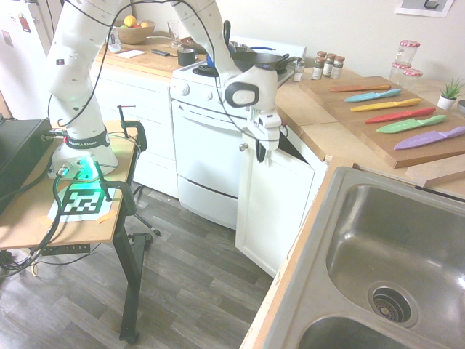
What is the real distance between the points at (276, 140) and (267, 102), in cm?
12.6
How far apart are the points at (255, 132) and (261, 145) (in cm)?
5.3
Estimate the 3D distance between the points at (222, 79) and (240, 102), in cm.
12.0
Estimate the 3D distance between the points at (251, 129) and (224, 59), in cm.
26.4
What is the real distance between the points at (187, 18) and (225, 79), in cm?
23.2
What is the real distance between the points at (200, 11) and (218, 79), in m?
0.26
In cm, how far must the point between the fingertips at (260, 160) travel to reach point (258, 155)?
2.9
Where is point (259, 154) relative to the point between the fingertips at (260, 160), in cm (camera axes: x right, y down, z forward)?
-0.6, -2.0, -3.2
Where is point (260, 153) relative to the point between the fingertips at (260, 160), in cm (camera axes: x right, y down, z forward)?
-0.3, -2.3, -3.3
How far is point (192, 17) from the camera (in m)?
0.73
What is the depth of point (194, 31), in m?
0.76
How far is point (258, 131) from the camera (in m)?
1.01
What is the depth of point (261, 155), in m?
1.06
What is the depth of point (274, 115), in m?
0.94
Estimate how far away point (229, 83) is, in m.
0.88
